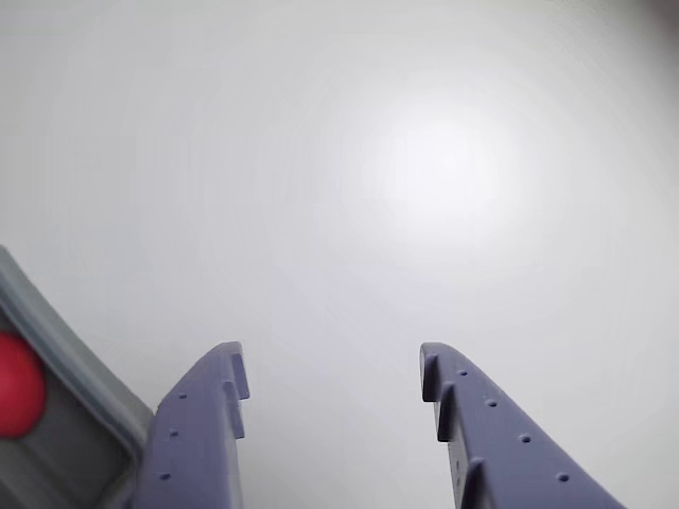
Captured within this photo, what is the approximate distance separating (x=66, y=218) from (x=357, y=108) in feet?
0.58

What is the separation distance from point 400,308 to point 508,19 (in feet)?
0.56

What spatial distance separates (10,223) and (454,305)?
0.27 meters

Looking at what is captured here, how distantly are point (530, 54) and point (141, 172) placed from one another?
0.733ft

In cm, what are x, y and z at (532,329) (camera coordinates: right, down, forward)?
(7.6, 4.0, 28.5)

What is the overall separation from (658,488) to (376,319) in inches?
7.91

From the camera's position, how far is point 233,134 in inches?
11.37

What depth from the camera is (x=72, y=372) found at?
22.5 centimetres

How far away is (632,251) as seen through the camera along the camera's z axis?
0.29m

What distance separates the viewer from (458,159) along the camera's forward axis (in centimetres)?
28.9

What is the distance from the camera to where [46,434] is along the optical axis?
274mm

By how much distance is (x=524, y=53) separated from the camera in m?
0.30

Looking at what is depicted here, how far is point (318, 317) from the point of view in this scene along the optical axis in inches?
11.23

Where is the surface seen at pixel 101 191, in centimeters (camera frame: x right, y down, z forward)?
(-15.6, -3.3, 28.9)

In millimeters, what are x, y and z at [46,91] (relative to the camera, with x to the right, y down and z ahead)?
(-210, -100, 292)

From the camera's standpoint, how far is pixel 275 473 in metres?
0.28

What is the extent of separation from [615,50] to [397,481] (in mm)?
274

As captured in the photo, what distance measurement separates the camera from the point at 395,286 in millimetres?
285
